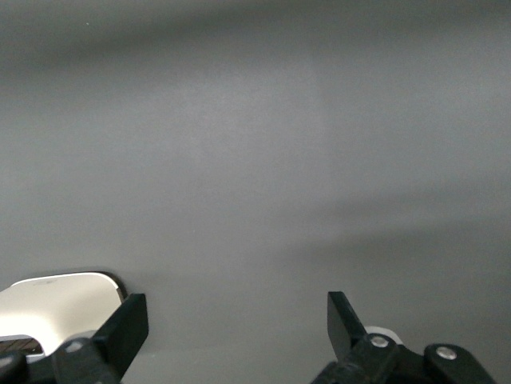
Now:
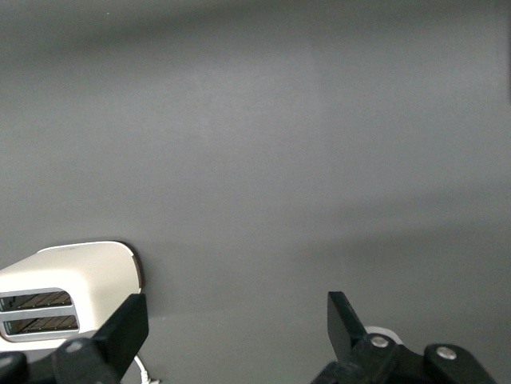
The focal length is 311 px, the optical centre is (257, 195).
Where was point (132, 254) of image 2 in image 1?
[116, 286]
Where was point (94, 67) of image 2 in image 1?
[73, 82]
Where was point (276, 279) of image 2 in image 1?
[276, 313]
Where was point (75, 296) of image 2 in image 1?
[45, 343]
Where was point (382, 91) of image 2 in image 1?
[391, 106]
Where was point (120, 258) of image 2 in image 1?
[102, 292]
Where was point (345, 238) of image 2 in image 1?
[352, 267]
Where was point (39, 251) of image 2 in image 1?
[13, 284]
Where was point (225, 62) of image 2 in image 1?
[217, 75]
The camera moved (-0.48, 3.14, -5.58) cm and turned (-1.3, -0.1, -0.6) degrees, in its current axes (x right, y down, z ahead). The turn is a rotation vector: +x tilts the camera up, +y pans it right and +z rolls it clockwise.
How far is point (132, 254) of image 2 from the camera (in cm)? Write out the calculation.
In image 1: (116, 286)
Lens distortion: small
With the camera's turn undone = (116, 286) rotated by (1.3, 0.1, 0.6) degrees = (117, 277)
Parallax in y = 277 − 254 = 23 px
Pixels from centre = 277 − 195 = 82 px
Depth = (focal length × move down − pixels from centre × move ahead) ÷ parallax = (311 × 3.14 − 82 × (-5.58)) ÷ 23 = (976.54 − (-457.56)) ÷ 23 = 1434.1 ÷ 23 = 62.4 cm
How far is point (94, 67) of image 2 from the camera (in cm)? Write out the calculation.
In image 1: (73, 82)
Lens distortion: small
With the camera's turn undone = (73, 82) rotated by (1.3, 0.1, 0.6) degrees = (73, 72)
Parallax in x = 73 − 94 = -21 px
Pixels from centre = 73 − 257 = -184 px
Depth = (focal length × move right − pixels from centre × move ahead) ÷ parallax = (311 × (-0.48) − (-184) × (-5.58)) ÷ (-21) = (-149.28 − 1026.72) ÷ (-21) = -1176 ÷ (-21) = 56.0 cm
